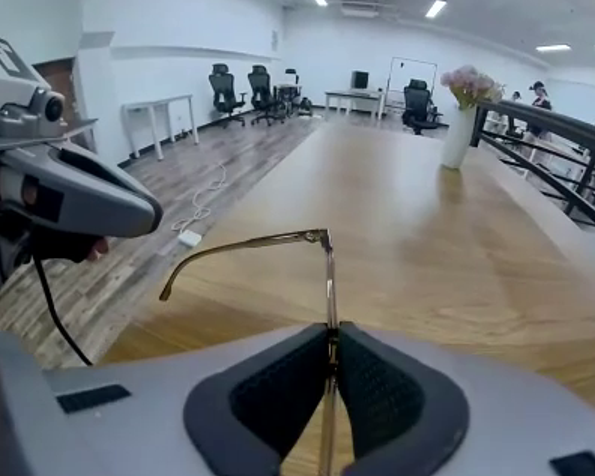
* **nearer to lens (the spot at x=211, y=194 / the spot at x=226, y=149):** spot at x=211, y=194
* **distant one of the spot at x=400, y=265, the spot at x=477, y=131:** spot at x=477, y=131
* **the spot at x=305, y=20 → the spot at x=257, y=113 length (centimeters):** 278
